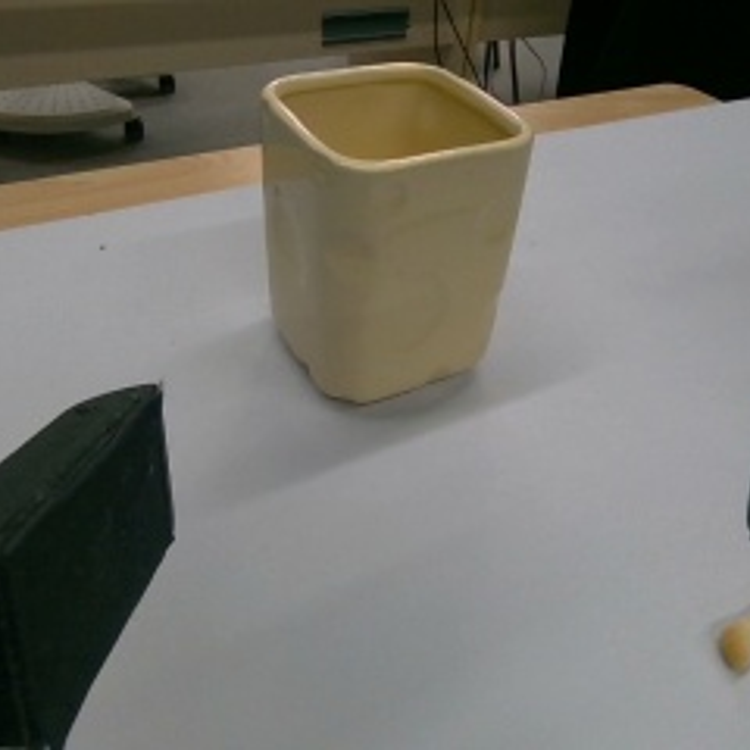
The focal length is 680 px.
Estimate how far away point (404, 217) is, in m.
0.222
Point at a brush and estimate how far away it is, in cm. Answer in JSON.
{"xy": [745, 639], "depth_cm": 21.2}
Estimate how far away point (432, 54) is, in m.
1.619
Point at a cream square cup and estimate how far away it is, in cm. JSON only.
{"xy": [370, 207], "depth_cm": 21.5}
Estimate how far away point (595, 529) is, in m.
0.247
